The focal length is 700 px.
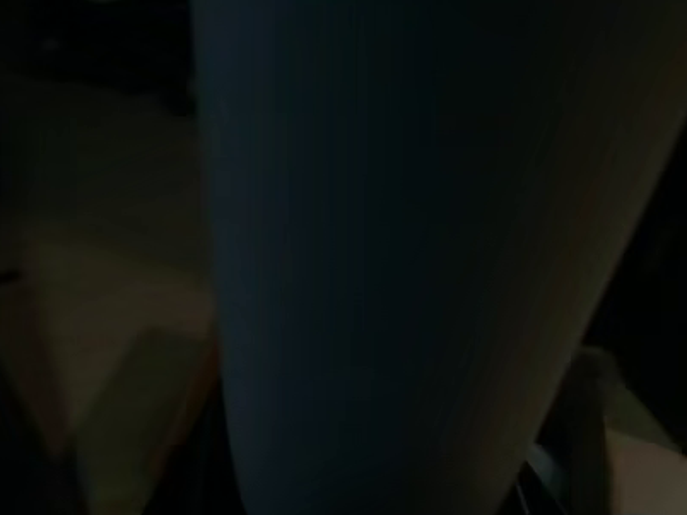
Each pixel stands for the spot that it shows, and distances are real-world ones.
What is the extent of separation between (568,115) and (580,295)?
0.049ft

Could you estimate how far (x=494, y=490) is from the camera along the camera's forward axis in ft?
0.212

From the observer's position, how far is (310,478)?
5.9 cm

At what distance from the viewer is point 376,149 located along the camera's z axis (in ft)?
0.163

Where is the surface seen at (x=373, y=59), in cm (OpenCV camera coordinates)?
(0.2, -1.3, 4.8)

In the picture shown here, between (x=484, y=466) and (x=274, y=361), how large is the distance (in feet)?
0.069

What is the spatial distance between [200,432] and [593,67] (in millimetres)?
55

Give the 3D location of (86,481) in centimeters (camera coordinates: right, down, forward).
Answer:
(-30.9, 26.8, 80.0)

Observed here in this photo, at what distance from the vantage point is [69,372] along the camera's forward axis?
0.911 m

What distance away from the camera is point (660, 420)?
2.969 ft

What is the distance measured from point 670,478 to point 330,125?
37.01 inches

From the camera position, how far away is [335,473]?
2.28 inches

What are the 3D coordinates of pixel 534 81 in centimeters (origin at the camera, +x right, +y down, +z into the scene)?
(1.3, -1.2, 4.9)

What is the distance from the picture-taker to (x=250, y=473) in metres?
0.064

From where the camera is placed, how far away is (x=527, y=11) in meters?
0.048

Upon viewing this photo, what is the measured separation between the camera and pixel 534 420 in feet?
0.203

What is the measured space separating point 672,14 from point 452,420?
0.107 feet
